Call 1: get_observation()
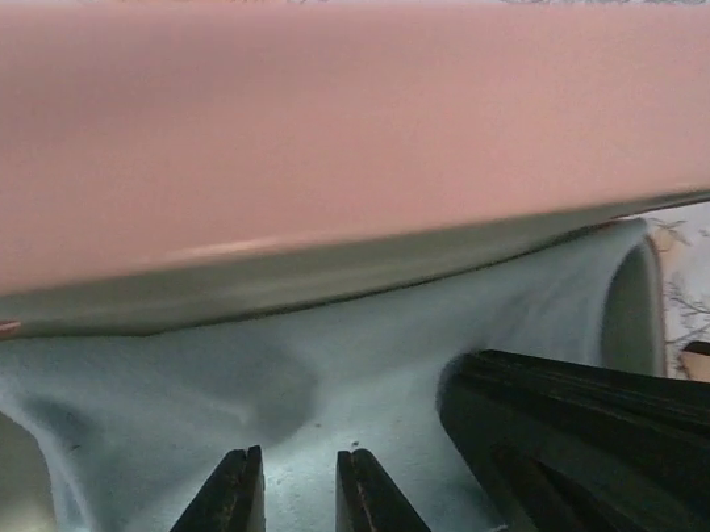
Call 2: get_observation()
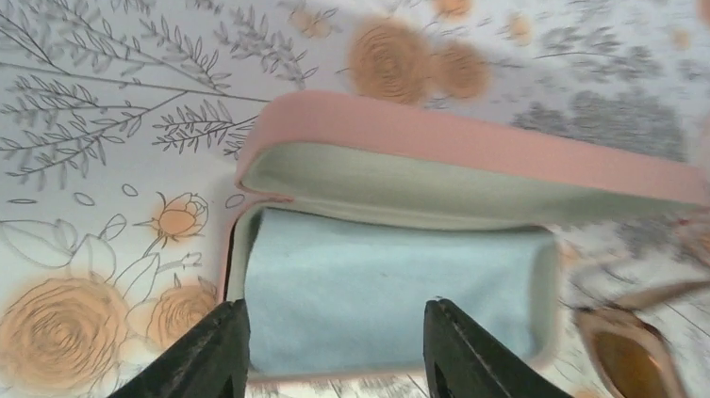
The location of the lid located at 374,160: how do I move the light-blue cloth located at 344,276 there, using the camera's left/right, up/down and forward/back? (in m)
0.005 to the right; 0.048 up; 0.070 back
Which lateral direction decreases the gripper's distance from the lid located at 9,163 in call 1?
left
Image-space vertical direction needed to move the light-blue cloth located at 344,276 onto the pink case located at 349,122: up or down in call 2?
up
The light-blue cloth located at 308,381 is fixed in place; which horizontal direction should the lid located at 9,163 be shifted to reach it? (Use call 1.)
right
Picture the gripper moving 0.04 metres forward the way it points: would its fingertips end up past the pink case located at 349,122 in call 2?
yes
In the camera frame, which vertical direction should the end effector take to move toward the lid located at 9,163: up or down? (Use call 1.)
up
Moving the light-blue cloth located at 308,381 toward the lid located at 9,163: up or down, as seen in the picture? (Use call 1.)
up
